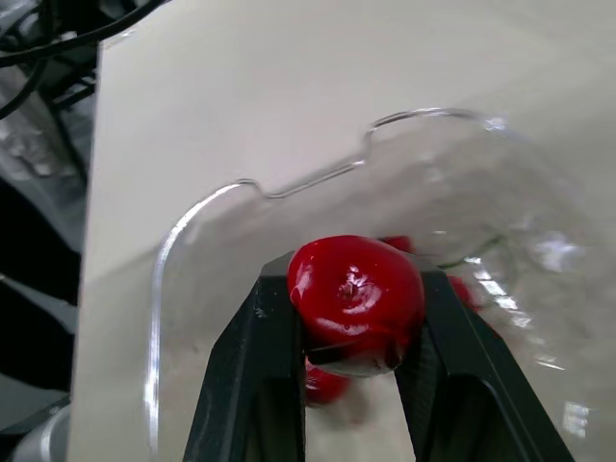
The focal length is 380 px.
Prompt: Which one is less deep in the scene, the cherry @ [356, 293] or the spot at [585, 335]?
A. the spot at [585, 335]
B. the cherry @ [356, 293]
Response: B

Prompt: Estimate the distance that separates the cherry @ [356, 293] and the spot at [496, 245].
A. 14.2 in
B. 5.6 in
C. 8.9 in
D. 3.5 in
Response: B

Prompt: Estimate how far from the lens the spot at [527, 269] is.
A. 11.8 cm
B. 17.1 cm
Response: B

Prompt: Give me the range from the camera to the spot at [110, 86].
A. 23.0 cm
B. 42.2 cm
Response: B

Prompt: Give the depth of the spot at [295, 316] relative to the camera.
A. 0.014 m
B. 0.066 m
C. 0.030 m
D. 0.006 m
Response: B

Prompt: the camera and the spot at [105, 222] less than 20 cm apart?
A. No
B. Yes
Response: A

